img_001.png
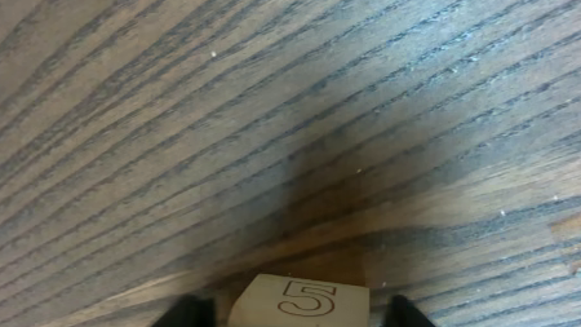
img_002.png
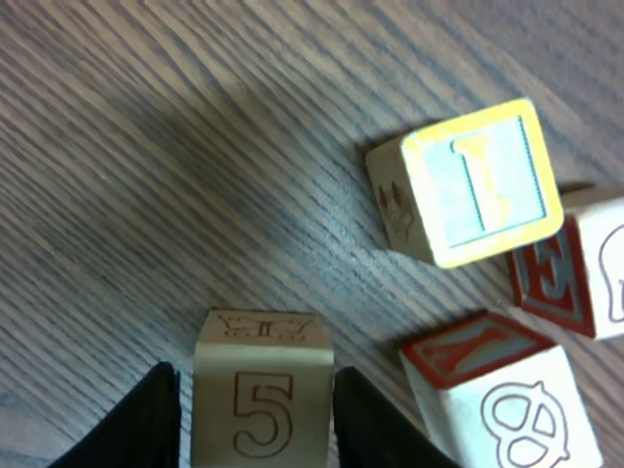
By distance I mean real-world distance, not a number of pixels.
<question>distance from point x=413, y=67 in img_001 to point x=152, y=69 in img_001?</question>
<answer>7.2 centimetres</answer>
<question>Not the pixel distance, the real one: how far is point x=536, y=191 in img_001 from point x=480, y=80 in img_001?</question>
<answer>3.0 centimetres</answer>
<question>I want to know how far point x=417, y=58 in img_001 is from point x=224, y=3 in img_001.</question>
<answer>5.3 centimetres</answer>
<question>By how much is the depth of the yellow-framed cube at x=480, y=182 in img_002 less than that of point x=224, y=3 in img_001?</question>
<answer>2.2 centimetres</answer>
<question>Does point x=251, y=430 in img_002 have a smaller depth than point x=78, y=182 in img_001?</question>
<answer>yes</answer>
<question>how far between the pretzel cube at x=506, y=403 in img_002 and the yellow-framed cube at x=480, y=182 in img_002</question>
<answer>4.9 centimetres</answer>
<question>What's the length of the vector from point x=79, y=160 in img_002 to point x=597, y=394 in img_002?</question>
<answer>16.4 centimetres</answer>
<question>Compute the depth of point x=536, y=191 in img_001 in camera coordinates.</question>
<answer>10.3 centimetres</answer>
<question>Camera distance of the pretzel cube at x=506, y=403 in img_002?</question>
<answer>9.7 centimetres</answer>
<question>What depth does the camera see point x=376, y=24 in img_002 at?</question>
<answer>11.7 centimetres</answer>
